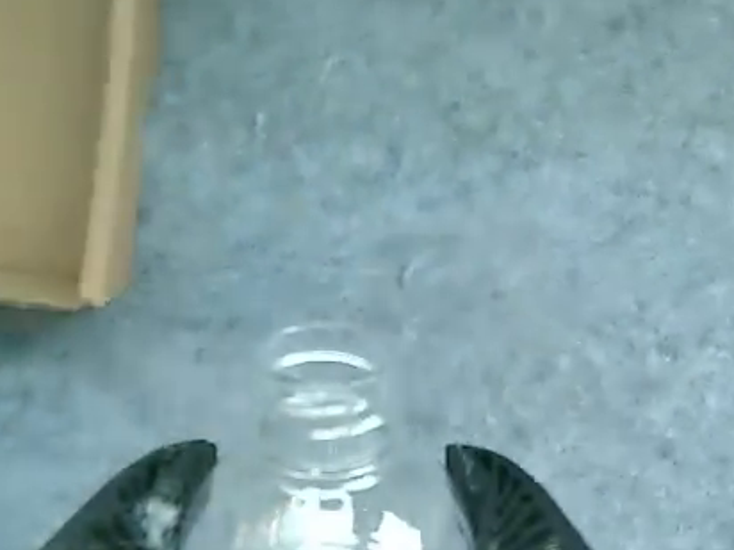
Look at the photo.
(1) Let me know the depth of the spot at column 218, row 429. Measure in centimetres. Just the number.
Solution: 25.6
(2) Could you work out the distance between the spot at column 398, row 182 and the spot at column 462, row 426? Measure in centimetres. Just the number.
Solution: 8.2
(3) What depth does the camera see the spot at column 462, row 426 at? Measure in centimetres. Just the number.
Solution: 26.1
